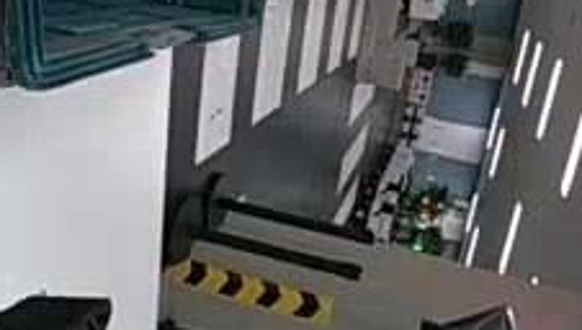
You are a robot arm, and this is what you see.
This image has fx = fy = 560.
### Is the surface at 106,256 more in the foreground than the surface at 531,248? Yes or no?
yes

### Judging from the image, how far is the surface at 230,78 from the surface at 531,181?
approx. 6.63 meters

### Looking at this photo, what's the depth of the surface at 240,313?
approx. 2.79 meters

